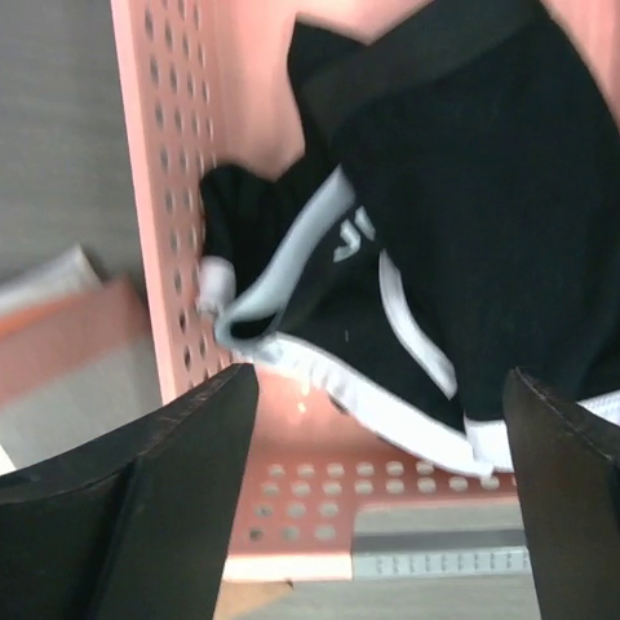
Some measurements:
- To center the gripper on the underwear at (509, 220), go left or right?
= right
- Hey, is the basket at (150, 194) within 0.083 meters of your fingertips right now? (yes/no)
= no
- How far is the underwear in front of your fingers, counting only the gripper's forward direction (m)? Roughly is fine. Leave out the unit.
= 0.09
